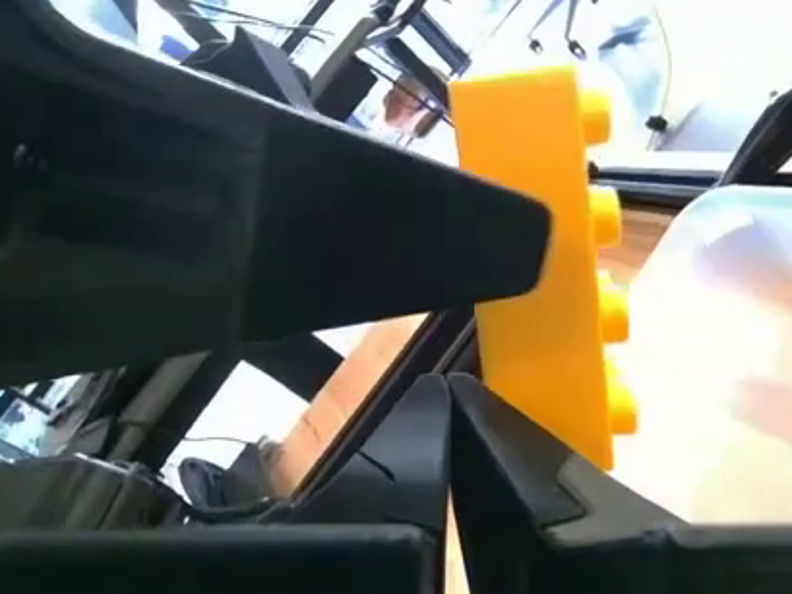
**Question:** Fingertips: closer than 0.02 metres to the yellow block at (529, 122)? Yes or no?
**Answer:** no

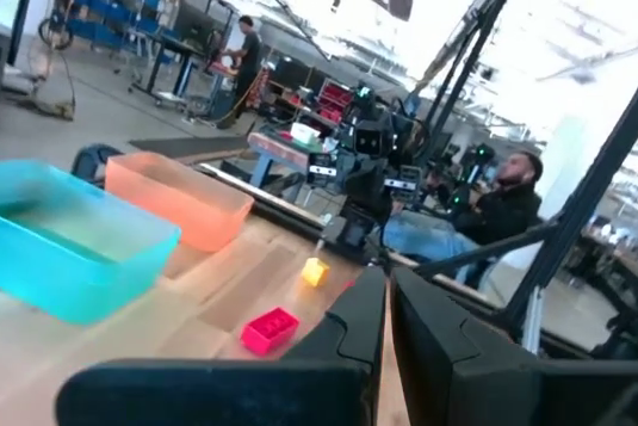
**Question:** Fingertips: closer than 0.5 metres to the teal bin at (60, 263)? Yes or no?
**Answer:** yes

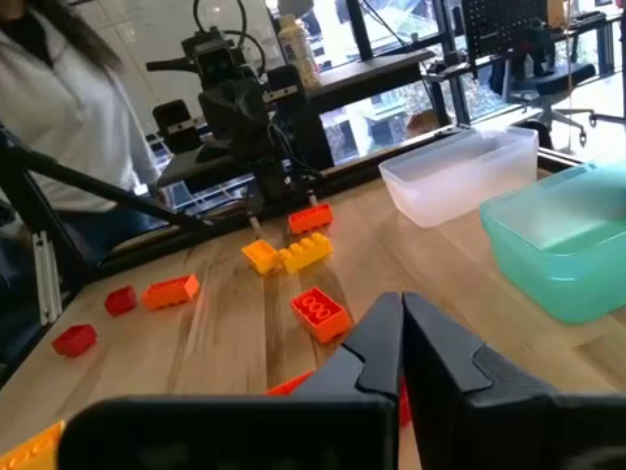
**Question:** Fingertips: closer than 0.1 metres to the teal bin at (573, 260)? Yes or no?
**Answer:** no

